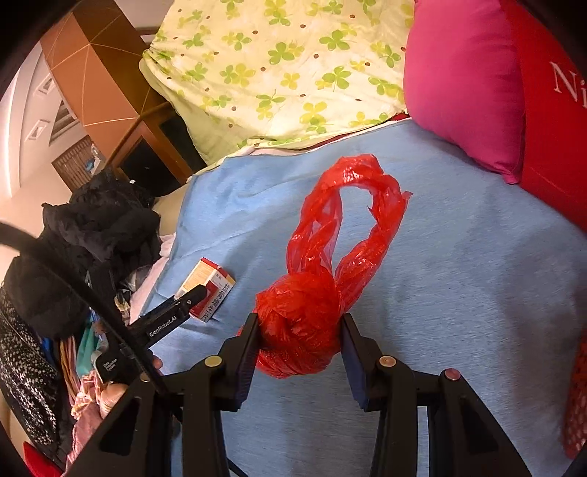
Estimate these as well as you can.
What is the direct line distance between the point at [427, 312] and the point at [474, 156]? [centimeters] about 26.2 centimeters
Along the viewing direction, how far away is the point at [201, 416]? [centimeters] about 4.7 centimeters
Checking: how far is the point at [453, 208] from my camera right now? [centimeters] about 22.1 centimeters
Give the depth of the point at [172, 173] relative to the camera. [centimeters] about 83.9 centimeters
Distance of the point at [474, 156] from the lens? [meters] about 0.235 meters
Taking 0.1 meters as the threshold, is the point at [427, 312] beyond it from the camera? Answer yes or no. yes
